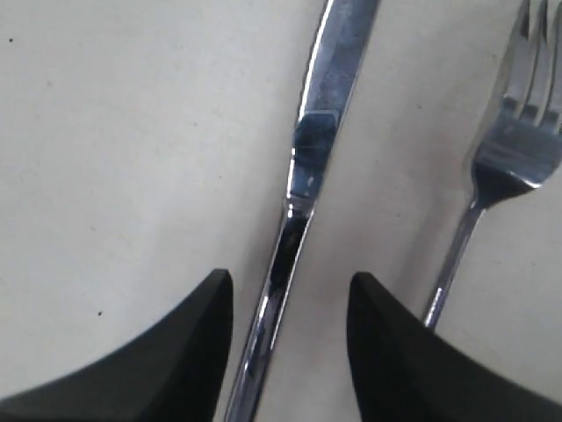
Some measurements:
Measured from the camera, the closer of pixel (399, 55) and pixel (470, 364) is pixel (470, 364).
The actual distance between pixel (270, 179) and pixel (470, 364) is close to 0.093 m.
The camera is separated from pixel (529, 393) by 0.063 m.
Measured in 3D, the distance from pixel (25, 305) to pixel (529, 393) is 0.166 m.
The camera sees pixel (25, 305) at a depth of 0.163 m.
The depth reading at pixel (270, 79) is 0.149 m.
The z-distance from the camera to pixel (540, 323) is 0.155 m.
